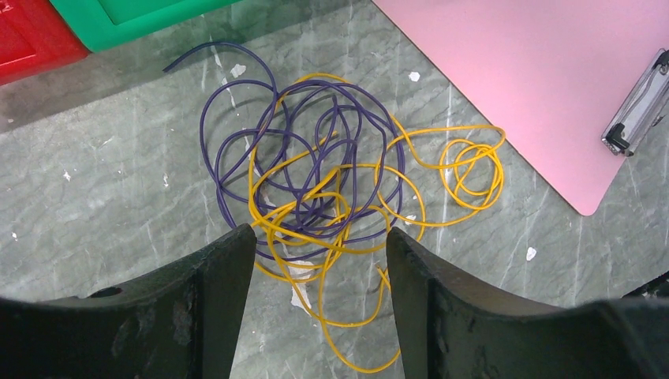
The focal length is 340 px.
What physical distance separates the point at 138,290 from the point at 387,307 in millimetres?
179

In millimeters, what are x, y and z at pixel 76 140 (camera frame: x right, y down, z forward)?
(-134, -26, 175)

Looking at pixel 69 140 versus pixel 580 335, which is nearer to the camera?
pixel 580 335

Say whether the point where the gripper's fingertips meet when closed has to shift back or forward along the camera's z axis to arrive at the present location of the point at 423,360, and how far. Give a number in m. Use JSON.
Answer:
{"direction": "back", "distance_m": 0.060}

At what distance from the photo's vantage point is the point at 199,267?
3.71 inches

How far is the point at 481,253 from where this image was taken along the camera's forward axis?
0.245 metres

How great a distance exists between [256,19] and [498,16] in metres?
0.169

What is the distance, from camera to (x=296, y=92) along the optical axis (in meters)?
0.204

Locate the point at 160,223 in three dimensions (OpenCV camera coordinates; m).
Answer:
(-0.096, 0.018, 0.188)

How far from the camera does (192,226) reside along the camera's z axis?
192mm

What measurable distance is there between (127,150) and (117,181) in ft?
0.058

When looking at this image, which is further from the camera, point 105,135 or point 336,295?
point 336,295

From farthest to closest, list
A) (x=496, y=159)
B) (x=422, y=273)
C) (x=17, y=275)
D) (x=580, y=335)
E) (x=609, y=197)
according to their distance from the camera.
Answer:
(x=609, y=197) > (x=496, y=159) > (x=17, y=275) > (x=422, y=273) > (x=580, y=335)

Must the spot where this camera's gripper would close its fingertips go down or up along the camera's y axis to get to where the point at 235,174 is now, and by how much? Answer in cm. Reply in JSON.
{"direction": "up", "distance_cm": 2.8}

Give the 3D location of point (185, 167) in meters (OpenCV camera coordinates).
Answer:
(-0.083, -0.013, 0.190)

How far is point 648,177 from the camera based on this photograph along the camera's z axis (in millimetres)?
286

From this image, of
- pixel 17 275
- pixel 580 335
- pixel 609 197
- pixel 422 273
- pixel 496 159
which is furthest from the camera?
pixel 609 197

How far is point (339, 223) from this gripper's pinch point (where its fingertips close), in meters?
0.062

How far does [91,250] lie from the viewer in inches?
7.07

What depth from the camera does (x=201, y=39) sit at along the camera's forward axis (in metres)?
0.189

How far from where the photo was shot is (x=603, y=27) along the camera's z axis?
263mm

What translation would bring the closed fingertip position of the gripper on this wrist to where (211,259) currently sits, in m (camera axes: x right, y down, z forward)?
(-0.030, 0.003, -0.049)

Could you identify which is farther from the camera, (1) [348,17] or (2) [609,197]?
(2) [609,197]

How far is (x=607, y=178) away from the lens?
0.270 m

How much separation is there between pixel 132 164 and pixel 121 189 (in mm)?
15

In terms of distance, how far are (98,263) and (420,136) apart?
0.204 meters
